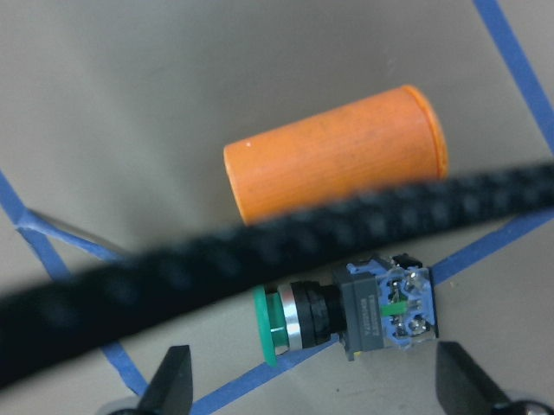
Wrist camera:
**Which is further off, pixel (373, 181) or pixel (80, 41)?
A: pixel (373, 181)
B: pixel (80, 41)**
B

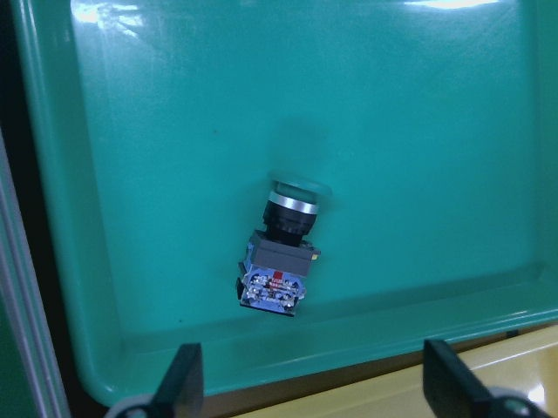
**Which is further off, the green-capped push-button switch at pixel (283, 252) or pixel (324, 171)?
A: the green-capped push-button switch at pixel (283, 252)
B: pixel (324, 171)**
B

